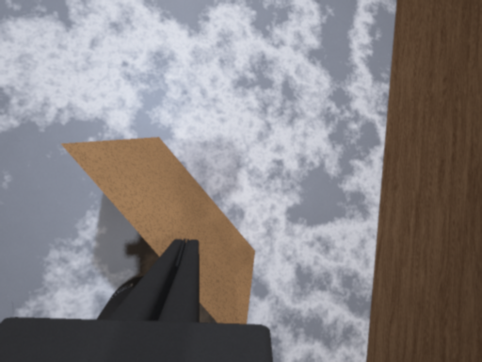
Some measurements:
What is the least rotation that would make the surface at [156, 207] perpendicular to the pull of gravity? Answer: 64 degrees.
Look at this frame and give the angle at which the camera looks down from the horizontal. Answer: 74 degrees.
